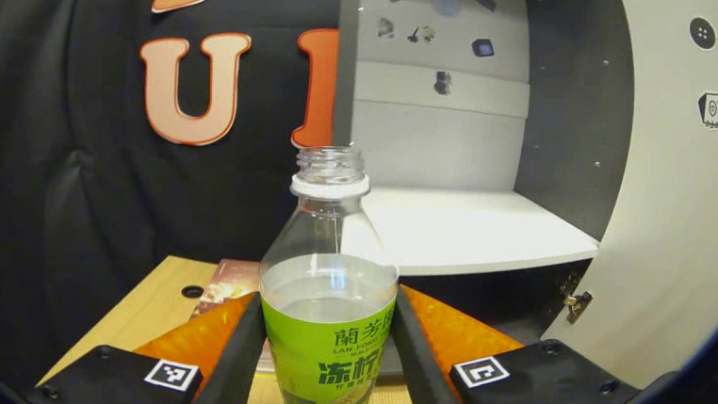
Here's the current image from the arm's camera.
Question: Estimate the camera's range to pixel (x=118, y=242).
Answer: 760 millimetres.

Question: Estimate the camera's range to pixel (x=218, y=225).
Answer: 775 millimetres.

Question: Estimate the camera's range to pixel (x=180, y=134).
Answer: 673 millimetres.

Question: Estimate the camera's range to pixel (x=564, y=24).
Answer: 354 millimetres.

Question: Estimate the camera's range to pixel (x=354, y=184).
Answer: 116 millimetres.

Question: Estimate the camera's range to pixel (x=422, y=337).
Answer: 103 millimetres.

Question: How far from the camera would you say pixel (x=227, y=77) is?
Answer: 616 millimetres.

